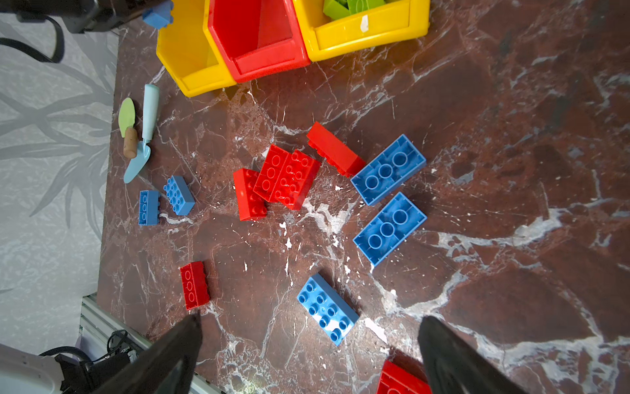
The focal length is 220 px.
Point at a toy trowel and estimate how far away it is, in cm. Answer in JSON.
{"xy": [152, 91], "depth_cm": 43.8}
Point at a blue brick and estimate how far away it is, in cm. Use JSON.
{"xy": [399, 162], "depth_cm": 21.5}
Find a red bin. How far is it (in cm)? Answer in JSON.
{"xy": [254, 28], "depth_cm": 32.6}
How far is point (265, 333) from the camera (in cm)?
30.0
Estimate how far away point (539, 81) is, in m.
0.180
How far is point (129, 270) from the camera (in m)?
0.495
